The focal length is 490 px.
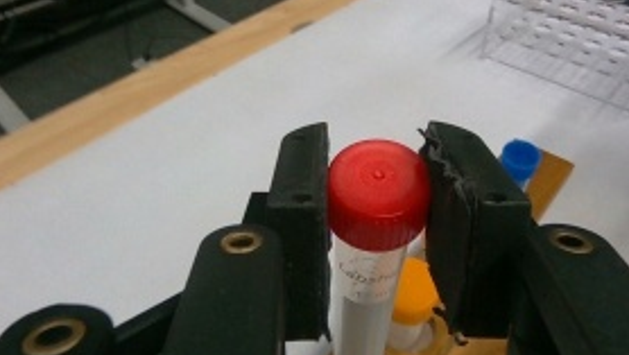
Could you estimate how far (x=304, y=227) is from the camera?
75 millimetres

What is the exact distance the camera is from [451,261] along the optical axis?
81 mm

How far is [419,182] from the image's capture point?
9.0 cm

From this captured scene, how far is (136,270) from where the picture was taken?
1.081ft

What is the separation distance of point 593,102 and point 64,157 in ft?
1.510

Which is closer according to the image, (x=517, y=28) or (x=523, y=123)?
(x=523, y=123)

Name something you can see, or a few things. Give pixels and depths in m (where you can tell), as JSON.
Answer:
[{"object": "clear plastic rack", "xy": [587, 26]}, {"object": "red cap", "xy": [376, 195], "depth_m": 0.088}]

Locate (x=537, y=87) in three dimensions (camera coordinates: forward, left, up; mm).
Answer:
(449, -209, 85)

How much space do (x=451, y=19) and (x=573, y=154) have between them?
0.784ft

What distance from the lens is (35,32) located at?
1.846 metres

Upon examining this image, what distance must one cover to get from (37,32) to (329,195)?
6.943 feet

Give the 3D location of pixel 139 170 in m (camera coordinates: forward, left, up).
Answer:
(0.397, 0.140, 0.006)

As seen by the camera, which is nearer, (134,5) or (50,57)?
(50,57)

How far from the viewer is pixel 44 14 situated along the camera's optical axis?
1.950 m

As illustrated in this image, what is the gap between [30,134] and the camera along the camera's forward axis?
1.525 ft

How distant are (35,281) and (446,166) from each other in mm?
324

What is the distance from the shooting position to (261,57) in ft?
1.667

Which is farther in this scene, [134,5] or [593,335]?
[134,5]
